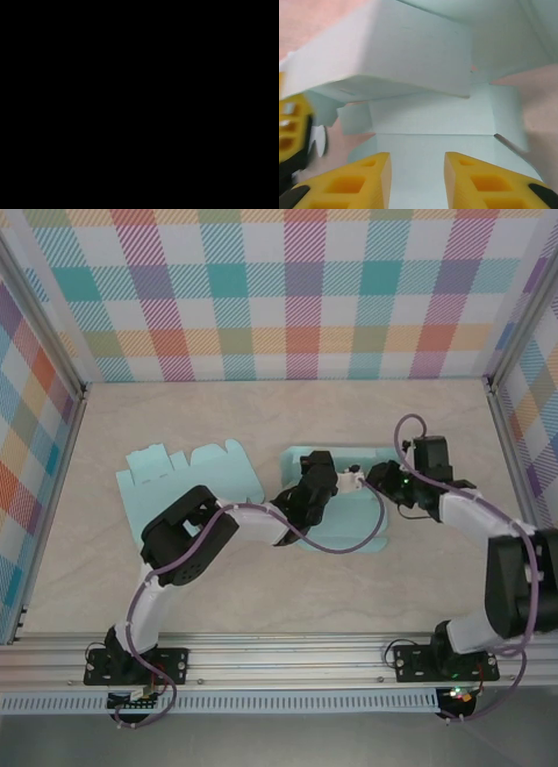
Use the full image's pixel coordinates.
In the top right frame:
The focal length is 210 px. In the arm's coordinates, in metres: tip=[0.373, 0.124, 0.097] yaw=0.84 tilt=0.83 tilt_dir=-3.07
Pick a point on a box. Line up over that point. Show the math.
Box: at (432, 116)
Spot straight below the gripper: (488, 135)
Error right in the image ≈ -0.052 m
Error up in the image ≈ 0.013 m
Image right, in the arm's axes = (cos(yaw), sin(yaw)) = (cos(0.84), sin(0.84)) = (0.667, 0.745)
Image up, in the arm's axes = (-sin(yaw), cos(yaw)) = (-0.745, 0.667)
Move = error right * image right + error up * image up = -0.052 * (0.667, 0.745) + 0.013 * (-0.745, 0.667) = (-0.044, -0.030) m
Target = tip + move = (0.373, 0.124) + (-0.044, -0.030) = (0.329, 0.094) m
Length of the move = sqrt((-0.044)^2 + (-0.030)^2) = 0.053 m
Lined up before moving (within 0.02 m)? 0.053 >= 0.02, so no
